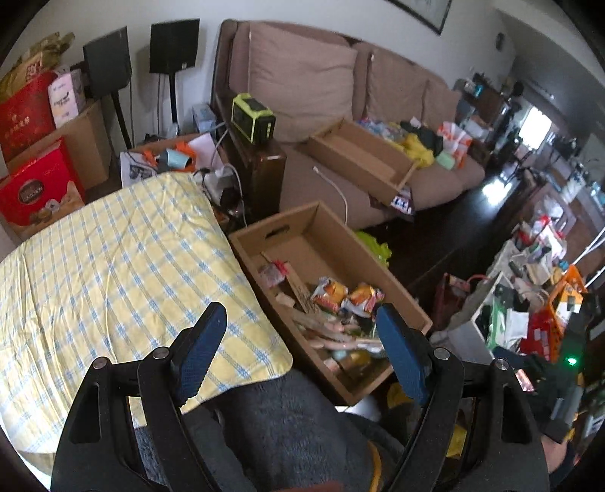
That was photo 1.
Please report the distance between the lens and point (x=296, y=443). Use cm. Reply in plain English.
Seen from the camera, point (x=296, y=443) lies at a depth of 20.3 cm.
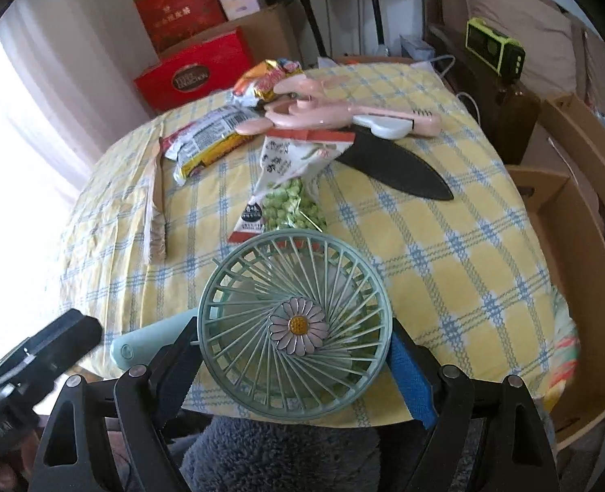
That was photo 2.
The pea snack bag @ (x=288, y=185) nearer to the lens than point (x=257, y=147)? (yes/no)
yes
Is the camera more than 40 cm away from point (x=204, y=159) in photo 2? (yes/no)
no
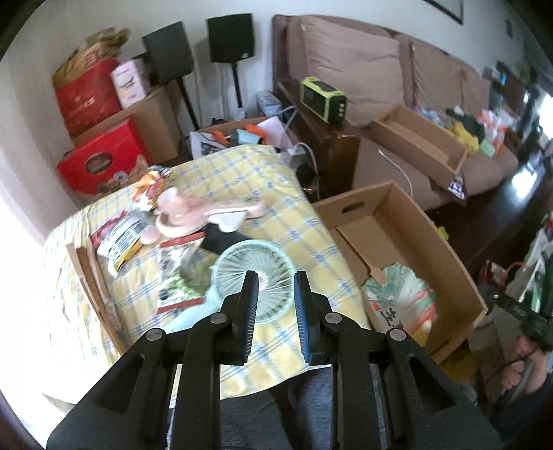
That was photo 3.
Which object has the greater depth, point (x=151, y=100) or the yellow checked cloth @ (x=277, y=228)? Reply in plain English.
Checking point (x=151, y=100) against the yellow checked cloth @ (x=277, y=228), the farther from the camera turns out to be point (x=151, y=100).
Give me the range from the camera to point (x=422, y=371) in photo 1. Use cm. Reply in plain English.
The camera sees point (x=422, y=371) in photo 1 at a depth of 6.3 cm.
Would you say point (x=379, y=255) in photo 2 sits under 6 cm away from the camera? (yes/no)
no
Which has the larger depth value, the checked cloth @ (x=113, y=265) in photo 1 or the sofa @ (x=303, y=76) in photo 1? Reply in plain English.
Given the checked cloth @ (x=113, y=265) in photo 1 and the sofa @ (x=303, y=76) in photo 1, the farther one from the lens is the sofa.
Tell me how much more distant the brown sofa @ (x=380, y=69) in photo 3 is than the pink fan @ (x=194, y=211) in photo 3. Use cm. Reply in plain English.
The depth of the brown sofa @ (x=380, y=69) in photo 3 exceeds that of the pink fan @ (x=194, y=211) in photo 3 by 41.2 cm.
